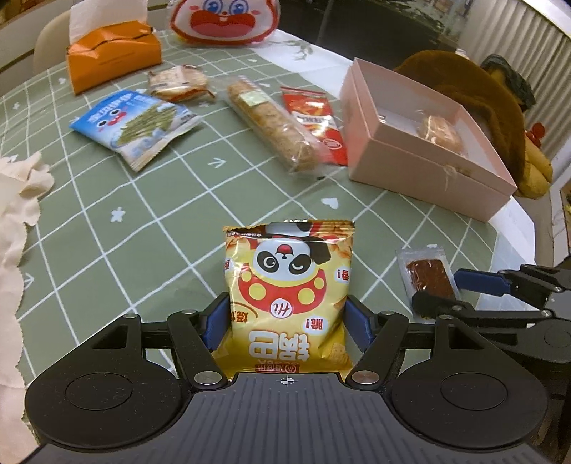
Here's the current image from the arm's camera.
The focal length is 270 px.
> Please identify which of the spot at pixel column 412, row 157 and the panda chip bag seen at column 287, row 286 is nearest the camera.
The panda chip bag seen at column 287, row 286
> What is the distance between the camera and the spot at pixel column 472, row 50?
98.3 inches
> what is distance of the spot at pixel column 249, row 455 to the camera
1.4 inches
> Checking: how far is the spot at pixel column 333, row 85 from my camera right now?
14.8 inches
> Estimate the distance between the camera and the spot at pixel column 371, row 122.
8.5 inches
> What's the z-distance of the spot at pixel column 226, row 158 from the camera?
9.4 inches
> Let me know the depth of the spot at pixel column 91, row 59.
9.5 inches
